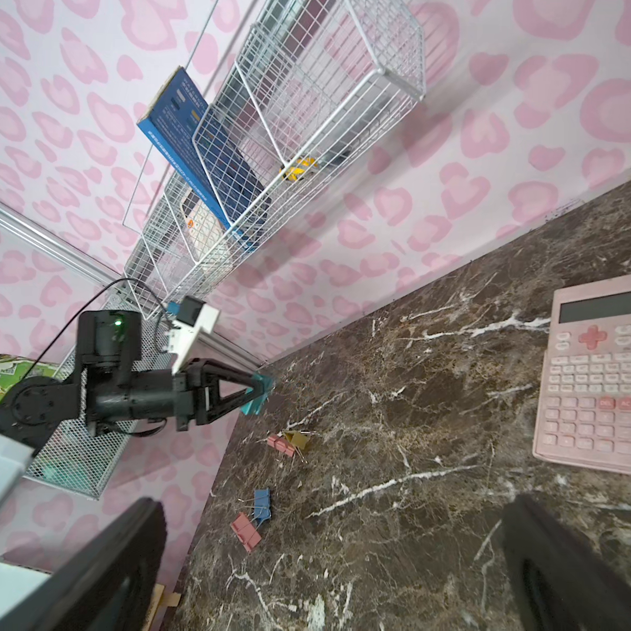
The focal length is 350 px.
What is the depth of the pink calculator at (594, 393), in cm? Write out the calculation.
True size ≈ 16.1 cm
Endpoints: (593, 282), (595, 468)
Size in pixels = sqrt((595 - 593)^2 + (468 - 282)^2) = 186 px
Distance from the camera = focal length * true size / size in pixels = 350 * 16.1 / 186 = 30.3 cm
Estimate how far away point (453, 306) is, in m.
0.498
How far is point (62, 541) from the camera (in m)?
0.685
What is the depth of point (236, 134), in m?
0.457
